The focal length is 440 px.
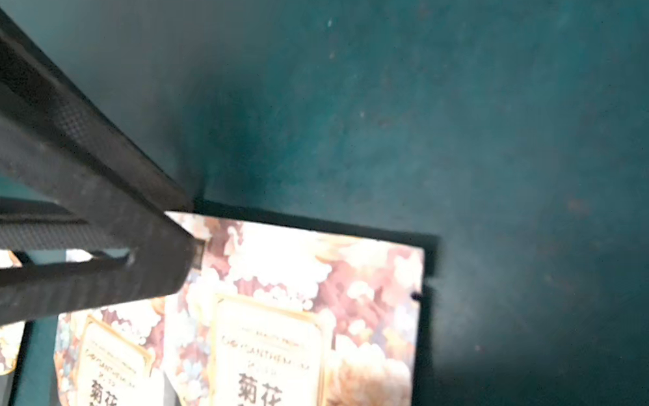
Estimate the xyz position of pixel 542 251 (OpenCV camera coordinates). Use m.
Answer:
(0.042, 0.009, 0.087)

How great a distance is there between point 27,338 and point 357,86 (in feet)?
0.599

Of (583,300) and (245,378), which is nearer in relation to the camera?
(583,300)

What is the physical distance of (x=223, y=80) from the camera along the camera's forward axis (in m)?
0.132

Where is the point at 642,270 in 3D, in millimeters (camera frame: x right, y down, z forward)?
(55, 11, 79)

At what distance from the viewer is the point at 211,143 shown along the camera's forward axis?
13.3cm

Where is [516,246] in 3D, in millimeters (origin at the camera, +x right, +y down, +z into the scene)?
(38, 8, 89)

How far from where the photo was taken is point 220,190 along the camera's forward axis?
0.130 metres

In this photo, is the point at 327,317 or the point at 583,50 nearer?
the point at 583,50

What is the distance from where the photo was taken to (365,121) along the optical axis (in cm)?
10.7

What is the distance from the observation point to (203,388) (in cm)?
12.7

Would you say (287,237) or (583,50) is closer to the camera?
(583,50)

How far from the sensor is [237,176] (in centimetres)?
12.7

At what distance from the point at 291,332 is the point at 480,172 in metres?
0.058

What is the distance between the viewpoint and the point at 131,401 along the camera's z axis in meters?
0.144

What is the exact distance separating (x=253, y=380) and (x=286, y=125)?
0.066 metres

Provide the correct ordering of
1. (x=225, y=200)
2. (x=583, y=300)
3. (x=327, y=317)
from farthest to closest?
(x=225, y=200) → (x=327, y=317) → (x=583, y=300)

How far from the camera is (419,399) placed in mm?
98

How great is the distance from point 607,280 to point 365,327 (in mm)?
48

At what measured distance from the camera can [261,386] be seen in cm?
11.6

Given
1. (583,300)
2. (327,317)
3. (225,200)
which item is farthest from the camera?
(225,200)

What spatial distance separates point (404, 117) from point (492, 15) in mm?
26

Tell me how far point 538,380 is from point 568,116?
47mm
